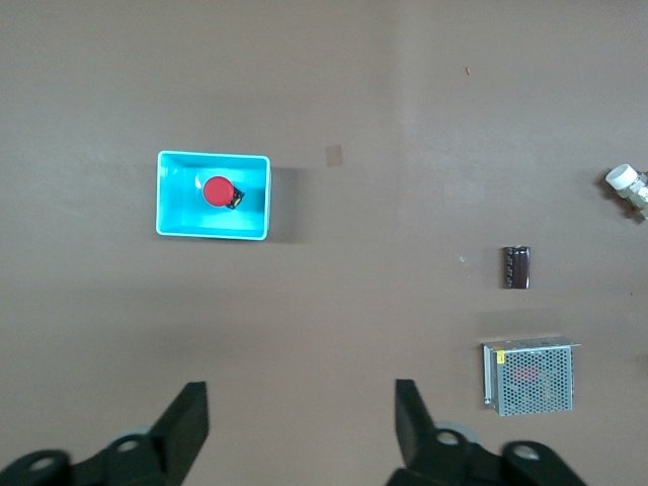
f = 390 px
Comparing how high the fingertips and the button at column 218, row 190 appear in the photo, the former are lower.
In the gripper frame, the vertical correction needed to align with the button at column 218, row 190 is 10.4 cm up.
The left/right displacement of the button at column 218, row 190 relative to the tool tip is 12.9 cm to the left.
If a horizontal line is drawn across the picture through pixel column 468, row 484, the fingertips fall above it.
